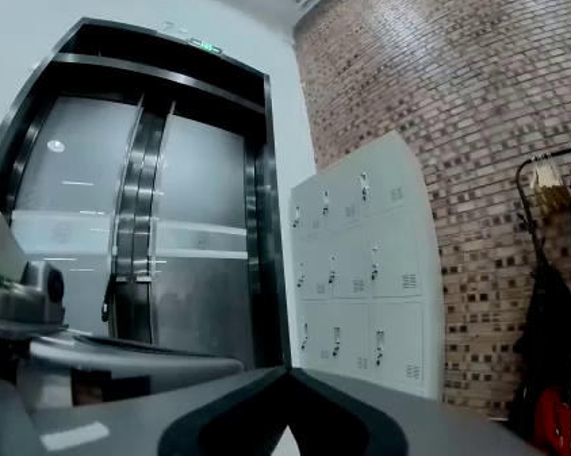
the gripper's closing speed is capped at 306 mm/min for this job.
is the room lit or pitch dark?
lit

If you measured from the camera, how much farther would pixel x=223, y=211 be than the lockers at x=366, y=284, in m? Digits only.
0.52

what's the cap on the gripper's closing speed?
306 mm/min

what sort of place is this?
indoors, by a doorway

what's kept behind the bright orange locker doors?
the locker doors are actually white or pale grey, and they're shut so you can't see inside.

